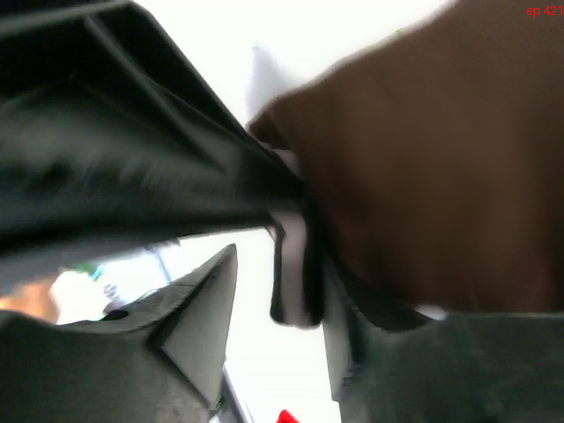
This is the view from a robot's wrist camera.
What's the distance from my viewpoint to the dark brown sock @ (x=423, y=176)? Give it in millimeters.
102 millimetres
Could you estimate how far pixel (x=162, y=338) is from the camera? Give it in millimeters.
66 millimetres
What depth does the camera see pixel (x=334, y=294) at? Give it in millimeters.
96 millimetres
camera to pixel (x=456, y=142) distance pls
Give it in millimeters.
90 millimetres
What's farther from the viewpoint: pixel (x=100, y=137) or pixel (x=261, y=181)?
pixel (x=261, y=181)
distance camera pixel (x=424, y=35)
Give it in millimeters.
85 millimetres
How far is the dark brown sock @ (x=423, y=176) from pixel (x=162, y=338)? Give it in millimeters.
81 millimetres
